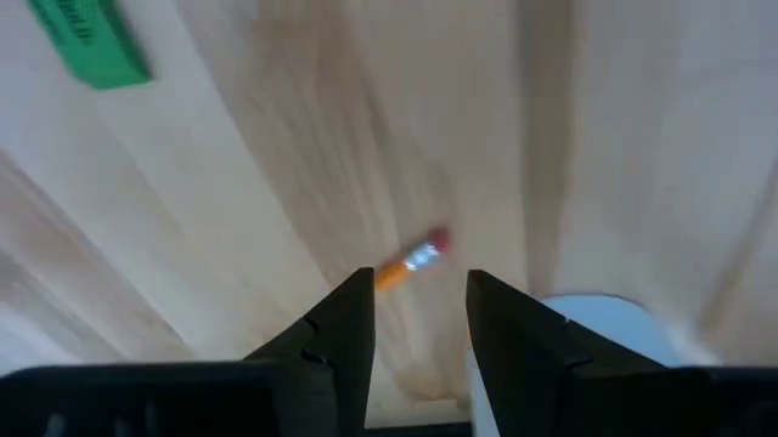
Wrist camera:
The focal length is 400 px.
lateral correction for the pink eraser at pixel (x=439, y=239) = 0.3 inches right
distance from camera to the pink eraser at pixel (x=439, y=239) = 6.2 inches
